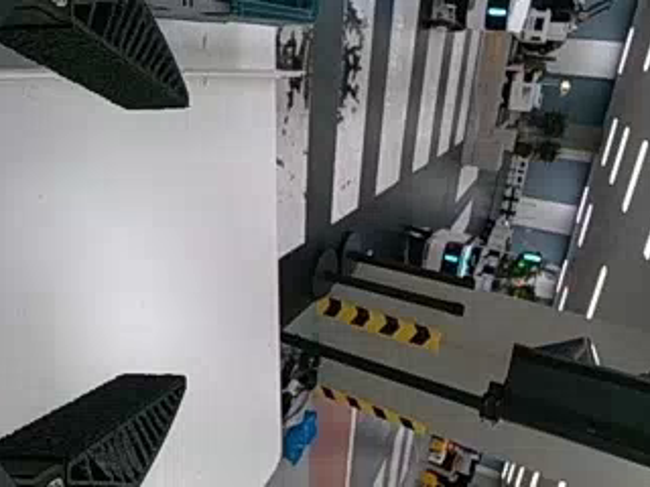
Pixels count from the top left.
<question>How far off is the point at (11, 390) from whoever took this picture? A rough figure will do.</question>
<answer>The camera is 39 centimetres from the point at (11, 390).</answer>
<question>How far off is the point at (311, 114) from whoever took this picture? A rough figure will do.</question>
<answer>The camera is 223 centimetres from the point at (311, 114).</answer>
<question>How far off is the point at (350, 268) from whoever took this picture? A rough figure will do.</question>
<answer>The camera is 315 centimetres from the point at (350, 268).</answer>
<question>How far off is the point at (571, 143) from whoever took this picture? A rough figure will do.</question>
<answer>The camera is 1323 centimetres from the point at (571, 143).</answer>
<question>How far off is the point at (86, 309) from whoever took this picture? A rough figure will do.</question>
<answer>The camera is 44 centimetres from the point at (86, 309).</answer>
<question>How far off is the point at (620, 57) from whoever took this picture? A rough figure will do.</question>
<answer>The camera is 1211 centimetres from the point at (620, 57).</answer>
